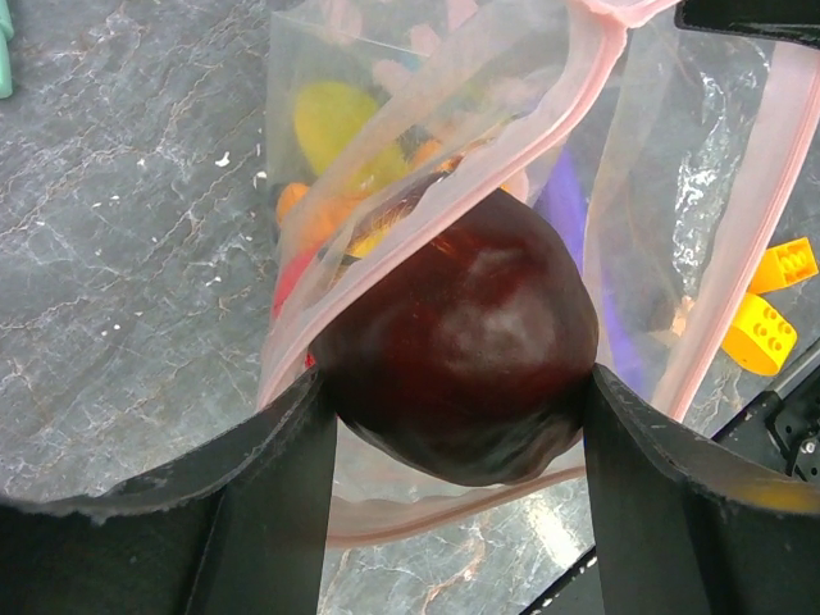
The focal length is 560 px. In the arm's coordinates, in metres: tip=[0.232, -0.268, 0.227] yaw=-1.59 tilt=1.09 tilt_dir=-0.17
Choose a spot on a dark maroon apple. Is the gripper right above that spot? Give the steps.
Dark maroon apple: pixel (454, 355)
Spot straight below the gripper: (465, 378)
Gap right in the picture ≈ -0.011 m
Gap up in the picture ≈ 0.003 m
Picture right, in the arm's axes = (cos(yaw), sin(yaw)) = (cos(-1.59), sin(-1.59)) = (-0.019, -1.000)
Picture up, in the arm's axes = (-sin(yaw), cos(yaw)) = (1.000, -0.019)
Move = gap right · picture right + gap up · picture up = -0.011 · (-0.019, -1.000) + 0.003 · (1.000, -0.019) = (0.003, 0.011) m
New position = tip + move = (0.232, -0.268) + (0.003, 0.011) = (0.235, -0.257) m
Length of the move = √(0.003² + 0.011²) = 0.011 m
Lined up (within 0.02 m)? 0.011 < 0.02, so yes
